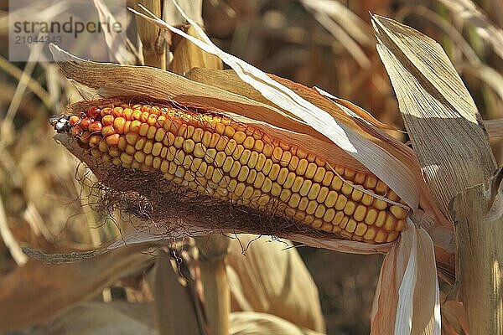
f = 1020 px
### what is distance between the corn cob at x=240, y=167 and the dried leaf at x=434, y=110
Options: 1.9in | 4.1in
4.1in

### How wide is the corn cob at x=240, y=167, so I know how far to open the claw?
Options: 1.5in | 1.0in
1.5in

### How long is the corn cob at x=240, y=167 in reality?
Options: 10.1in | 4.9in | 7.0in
7.0in

